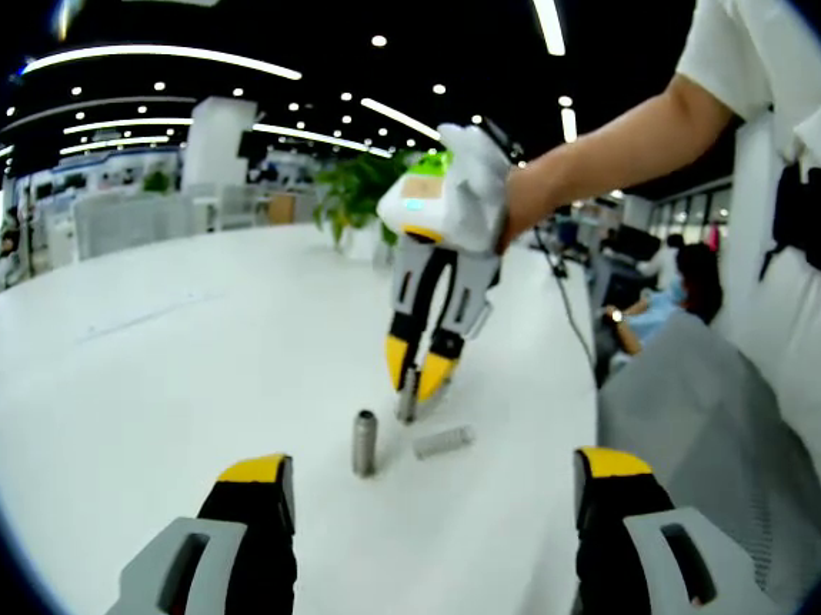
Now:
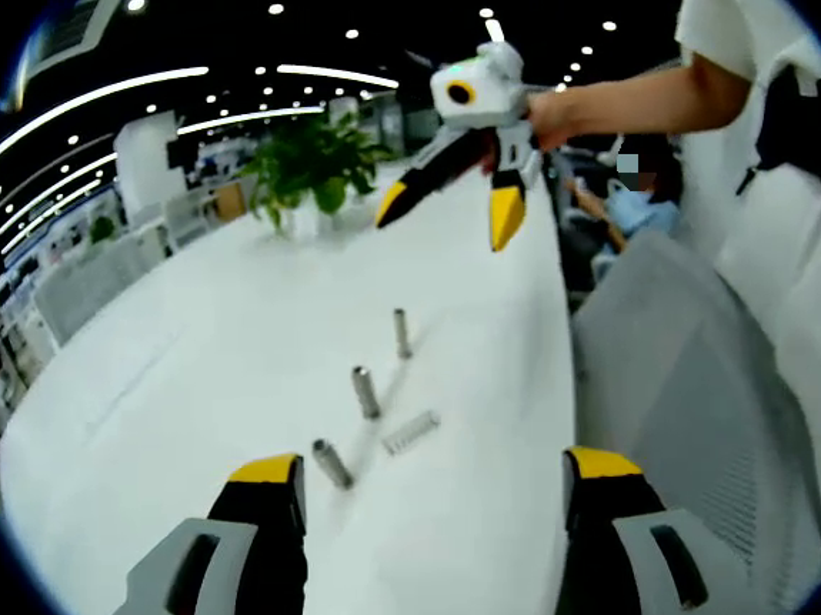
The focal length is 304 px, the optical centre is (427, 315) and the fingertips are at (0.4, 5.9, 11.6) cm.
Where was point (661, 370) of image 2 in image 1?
[679, 432]
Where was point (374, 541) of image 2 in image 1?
[390, 534]
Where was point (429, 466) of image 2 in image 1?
[458, 476]
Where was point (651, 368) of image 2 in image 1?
[670, 431]
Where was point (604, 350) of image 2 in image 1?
[627, 425]
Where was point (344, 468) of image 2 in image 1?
[374, 455]
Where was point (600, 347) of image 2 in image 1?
[623, 423]
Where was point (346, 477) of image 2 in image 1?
[370, 465]
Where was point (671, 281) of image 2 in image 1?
[691, 356]
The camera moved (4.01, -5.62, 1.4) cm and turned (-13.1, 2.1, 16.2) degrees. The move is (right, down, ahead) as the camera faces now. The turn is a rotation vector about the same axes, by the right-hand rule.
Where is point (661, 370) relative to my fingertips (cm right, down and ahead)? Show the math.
Same point in image 1: (679, 432)
Lens distortion: noticeable, but triangulation still works here
Without the rotation = (679, 432) rotated by (13.1, -2.1, -16.2) degrees = (665, 289)
Disparity in y = 289 - 370 = -81 px
Pixels from centre = 289 - 315 = -26 px
Depth = (focal length * move down - pixels from centre * move ahead) / disparity = (304 * (-5.62) - (-26) * 1.4) / (-81) = (-1708.48 - (-36.4)) / (-81) = -1672.08 / (-81) = 20.6 cm
Right of the camera ≈ 20.6 cm
Down from the camera ≈ 4.8 cm
Offset = (right, down, depth) - fingertips = (20.6, 4.8, 20.6) - (0.4, 5.9, 11.6) = (20.2, -1.1, 9.0) cm
Would closing now pinch that exact spot? no
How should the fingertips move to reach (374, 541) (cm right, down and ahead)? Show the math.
Same point in image 1: (390, 534)
Lens distortion: too large to triangulate
Estimated depth ≈ 16.9 cm
Right of the camera ≈ -3.8 cm
Down from the camera ≈ 16.0 cm
Offset = (right, down, depth) - fingertips = (-3.8, 16.0, 16.9) - (0.4, 5.9, 11.6) = (-4.2, 10.1, 5.3) cm
Would closing now pinch that exact spot? no
